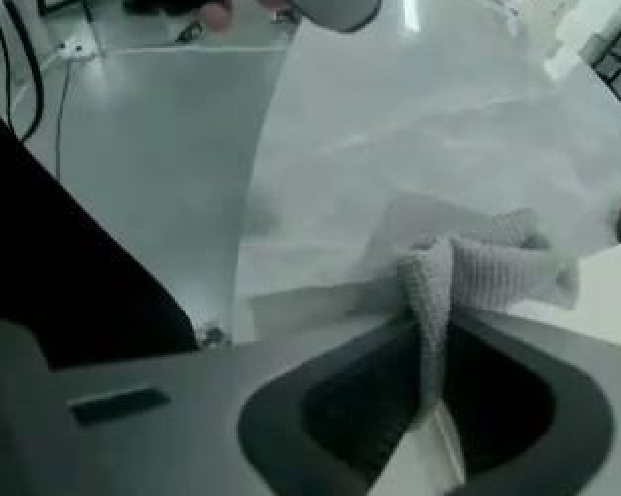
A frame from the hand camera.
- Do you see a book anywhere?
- No
- Is the distance from the camera to the spot at pixel column 495, row 70 smaller than the distance from the camera to the spot at pixel column 435, row 328?
- No
- Roughly how far is the spot at pixel column 423, row 14 from the spot at pixel column 247, row 30 in the actual scene (inches)? A rough figure will do.
- 58 in
